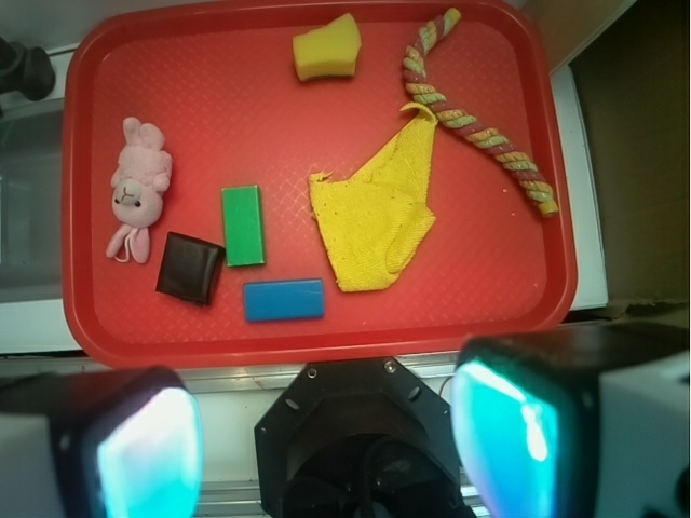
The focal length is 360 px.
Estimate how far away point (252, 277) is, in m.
0.30
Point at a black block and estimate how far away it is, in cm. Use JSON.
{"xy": [190, 267], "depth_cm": 28.3}
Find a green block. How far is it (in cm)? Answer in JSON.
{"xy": [243, 225], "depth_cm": 29.0}
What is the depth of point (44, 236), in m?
0.31
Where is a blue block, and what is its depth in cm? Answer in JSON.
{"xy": [283, 299], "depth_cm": 28.8}
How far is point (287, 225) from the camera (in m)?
0.30
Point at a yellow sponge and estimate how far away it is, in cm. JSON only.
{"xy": [326, 52], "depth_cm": 29.1}
